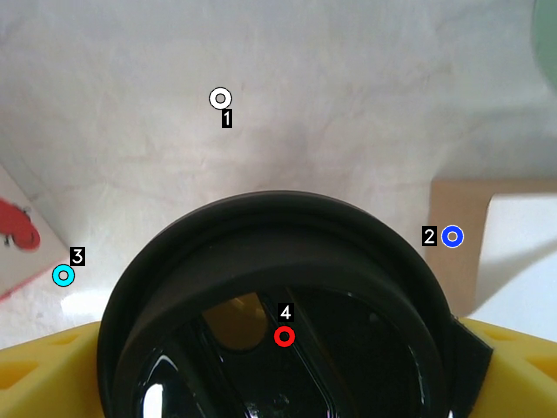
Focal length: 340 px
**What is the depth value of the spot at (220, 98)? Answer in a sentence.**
The distance from the camera to the spot at (220, 98) is 194 millimeters.

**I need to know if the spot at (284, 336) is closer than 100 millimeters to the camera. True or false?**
true

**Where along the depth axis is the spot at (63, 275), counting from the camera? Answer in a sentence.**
In this image, the depth of the spot at (63, 275) is roughly 218 millimeters.

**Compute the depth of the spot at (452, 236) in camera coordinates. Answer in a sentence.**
The distance from the camera to the spot at (452, 236) is 176 millimeters.

